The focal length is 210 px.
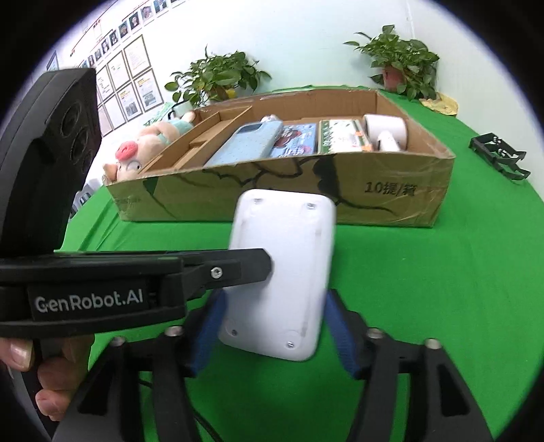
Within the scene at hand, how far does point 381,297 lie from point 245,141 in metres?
0.234

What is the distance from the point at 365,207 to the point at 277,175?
8.0cm

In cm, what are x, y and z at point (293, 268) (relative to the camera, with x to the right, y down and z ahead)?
(1.1, 1.9, 12.3)

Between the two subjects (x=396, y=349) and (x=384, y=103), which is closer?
(x=396, y=349)

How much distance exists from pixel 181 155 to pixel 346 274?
284 millimetres

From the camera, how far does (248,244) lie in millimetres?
131

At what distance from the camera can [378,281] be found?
14.4cm

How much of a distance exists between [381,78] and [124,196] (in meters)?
1.207

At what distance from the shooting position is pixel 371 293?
13.9 cm

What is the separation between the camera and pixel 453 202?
18.3 cm

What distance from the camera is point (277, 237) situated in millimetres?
129

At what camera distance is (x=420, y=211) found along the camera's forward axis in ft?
0.513

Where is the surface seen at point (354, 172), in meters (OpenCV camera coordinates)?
(0.061, -0.048, 0.147)

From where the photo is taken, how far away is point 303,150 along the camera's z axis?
227mm

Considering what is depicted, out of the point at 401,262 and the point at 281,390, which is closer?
the point at 281,390

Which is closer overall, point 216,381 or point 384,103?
point 216,381

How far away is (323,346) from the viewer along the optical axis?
12.0 cm

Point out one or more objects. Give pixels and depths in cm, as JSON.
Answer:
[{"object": "pink plush pig", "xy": [143, 150], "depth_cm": 23.0}]
